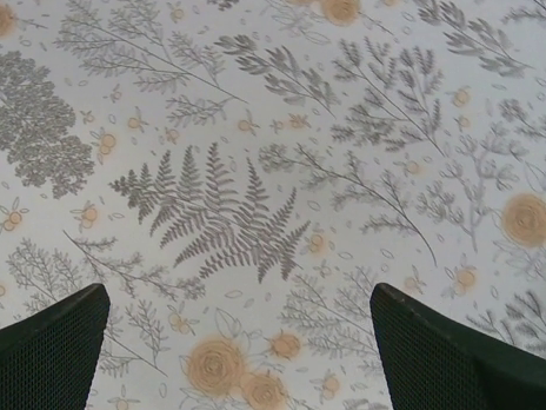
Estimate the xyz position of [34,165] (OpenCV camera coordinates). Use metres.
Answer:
(-0.190, -0.032, 0.358)

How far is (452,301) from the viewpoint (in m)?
0.357

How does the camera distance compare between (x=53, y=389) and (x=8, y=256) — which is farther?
(x=8, y=256)

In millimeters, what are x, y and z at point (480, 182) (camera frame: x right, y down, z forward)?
(161, -17, 370)

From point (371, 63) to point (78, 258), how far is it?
0.278 m

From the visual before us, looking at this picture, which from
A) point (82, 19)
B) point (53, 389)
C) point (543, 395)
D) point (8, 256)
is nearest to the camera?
point (543, 395)

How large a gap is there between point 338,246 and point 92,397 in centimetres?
22.2

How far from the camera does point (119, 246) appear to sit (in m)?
0.352

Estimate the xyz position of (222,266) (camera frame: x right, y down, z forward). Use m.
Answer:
(-0.039, 0.048, 0.353)

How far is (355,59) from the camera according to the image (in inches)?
14.92

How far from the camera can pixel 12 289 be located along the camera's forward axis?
34.5cm

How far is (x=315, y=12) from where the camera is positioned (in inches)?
15.08

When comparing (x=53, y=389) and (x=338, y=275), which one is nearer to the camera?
(x=53, y=389)

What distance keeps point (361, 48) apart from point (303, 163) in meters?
0.104

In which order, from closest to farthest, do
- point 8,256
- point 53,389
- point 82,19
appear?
1. point 53,389
2. point 8,256
3. point 82,19

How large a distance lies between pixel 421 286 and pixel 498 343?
27.0 cm

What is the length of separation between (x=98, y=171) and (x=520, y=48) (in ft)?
1.144

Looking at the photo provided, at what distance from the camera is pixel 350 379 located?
13.63 inches

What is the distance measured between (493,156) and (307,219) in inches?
6.04

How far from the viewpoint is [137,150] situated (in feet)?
1.191

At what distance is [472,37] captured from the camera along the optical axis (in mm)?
385

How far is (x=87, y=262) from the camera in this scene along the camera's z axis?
1.148ft
